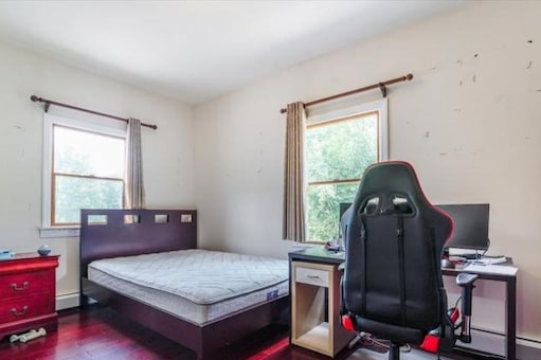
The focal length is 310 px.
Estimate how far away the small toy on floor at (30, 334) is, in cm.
248.7
